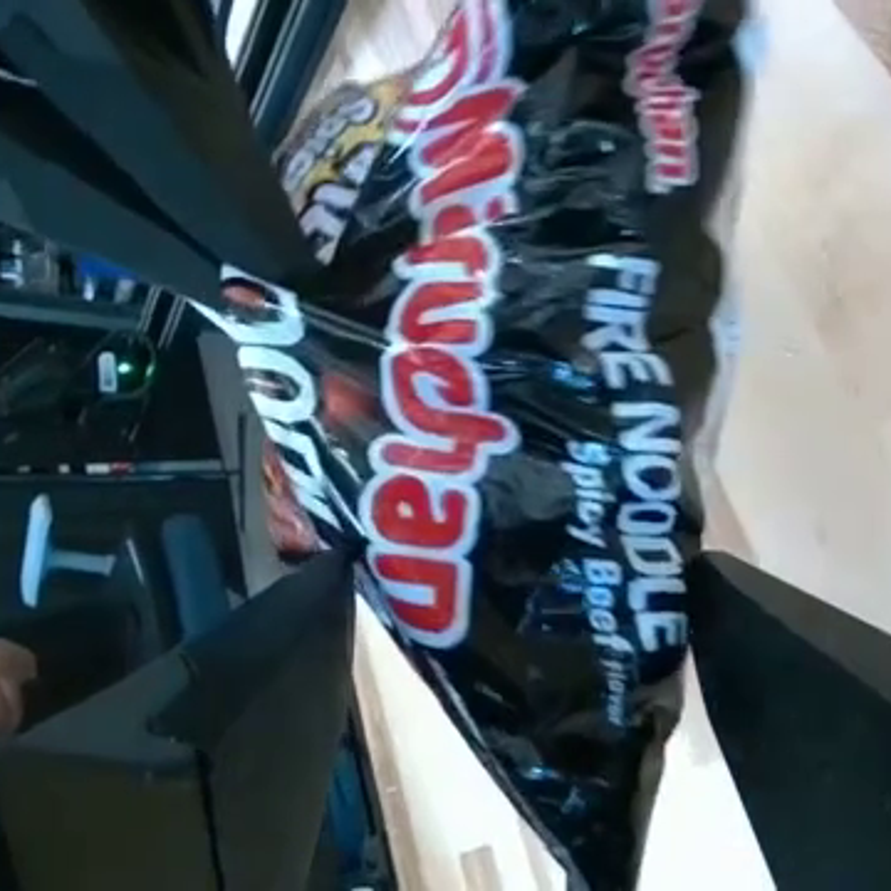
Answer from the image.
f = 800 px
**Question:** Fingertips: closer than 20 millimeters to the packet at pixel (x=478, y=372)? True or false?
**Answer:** false

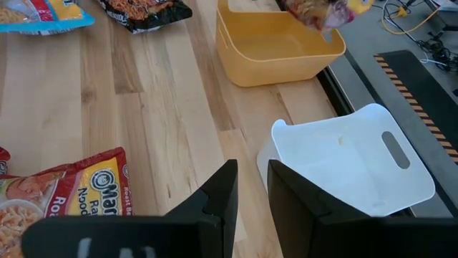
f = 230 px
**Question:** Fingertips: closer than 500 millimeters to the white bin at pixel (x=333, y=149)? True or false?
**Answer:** true

